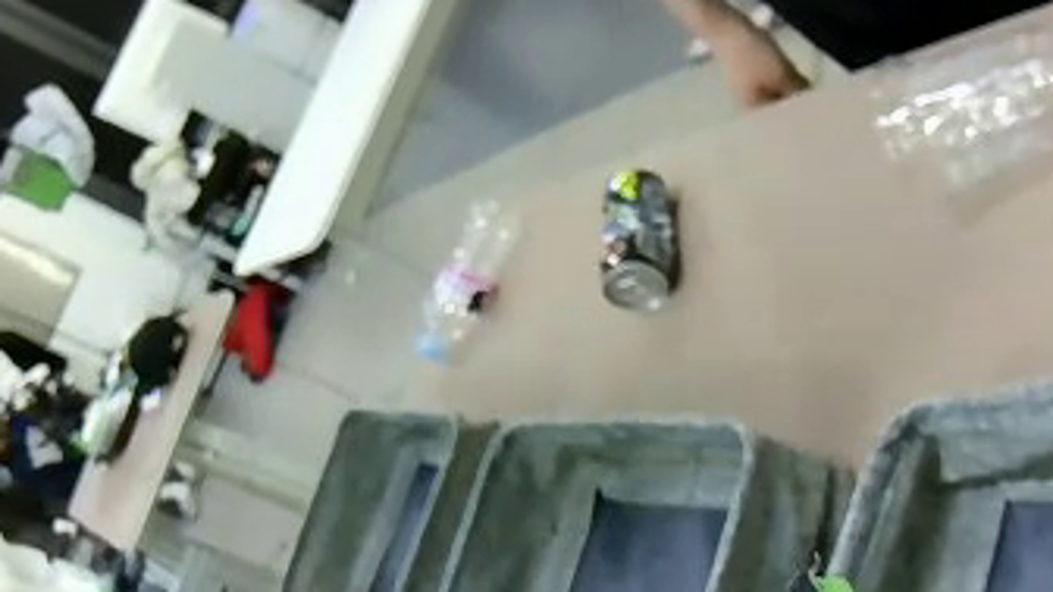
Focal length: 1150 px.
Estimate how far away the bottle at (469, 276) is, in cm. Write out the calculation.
Physical size ≈ 17.1 cm
Edge pixels: (429, 359), (503, 210)
Size in the image = √((503 - 429)² + (359 - 210)²) = 166 px
Distance from the camera = focal length · physical size / size in the image = 1150 · 17.1 / 166 = 118.5 cm
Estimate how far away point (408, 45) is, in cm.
220.6
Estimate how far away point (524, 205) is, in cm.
119.2
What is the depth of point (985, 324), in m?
0.561
